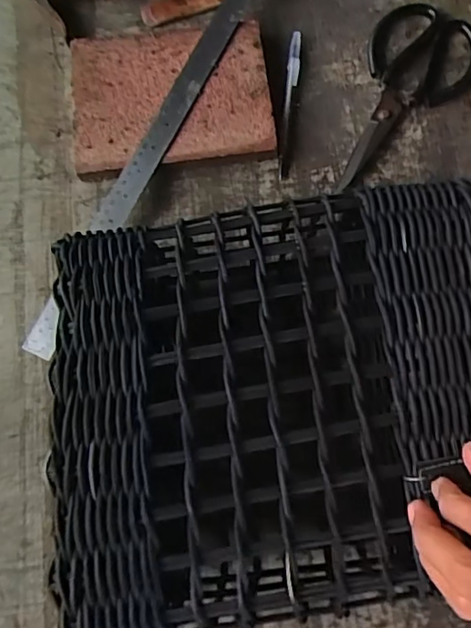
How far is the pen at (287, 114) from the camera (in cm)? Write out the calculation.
Edges: (297, 30), (283, 180)
True span across the view ≈ 14.2 cm
Span in pixels = √((297 − 283)² + (180 − 30)²) = 151 px
Focal length ≈ 540 px
Depth = focal length × true span / span in pixels = 540 × 14.2 / 151 = 50.8 cm
